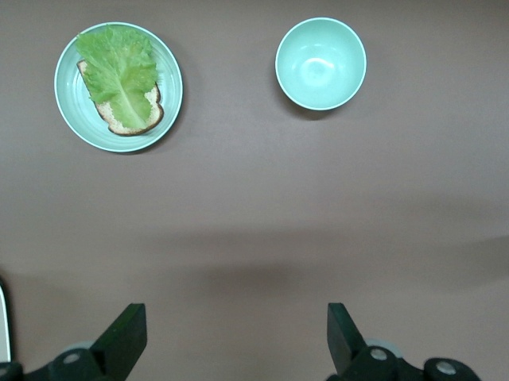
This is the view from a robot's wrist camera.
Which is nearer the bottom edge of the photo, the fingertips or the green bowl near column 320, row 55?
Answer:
the fingertips
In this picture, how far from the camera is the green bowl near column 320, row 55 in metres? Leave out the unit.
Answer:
0.492
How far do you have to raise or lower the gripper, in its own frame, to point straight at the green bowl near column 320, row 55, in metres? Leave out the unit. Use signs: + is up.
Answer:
0.254
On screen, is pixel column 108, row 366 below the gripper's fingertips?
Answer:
yes
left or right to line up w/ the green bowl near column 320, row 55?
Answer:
right
